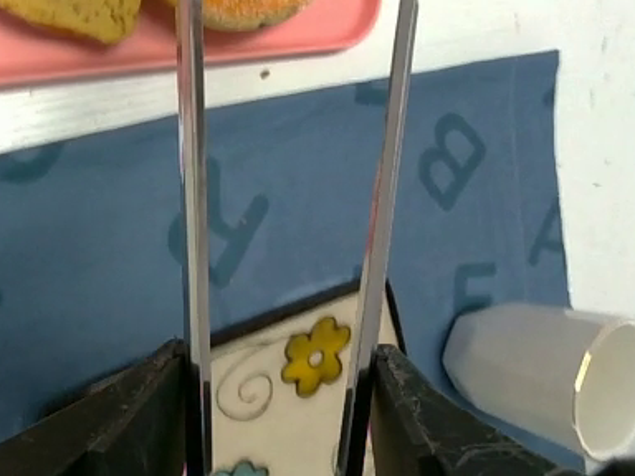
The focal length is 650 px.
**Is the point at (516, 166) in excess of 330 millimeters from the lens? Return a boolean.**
True

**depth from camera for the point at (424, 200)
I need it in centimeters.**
About 42.5 centimeters.

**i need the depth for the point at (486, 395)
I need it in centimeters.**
About 41.0 centimeters.

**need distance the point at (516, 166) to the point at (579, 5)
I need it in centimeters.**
About 14.1 centimeters.

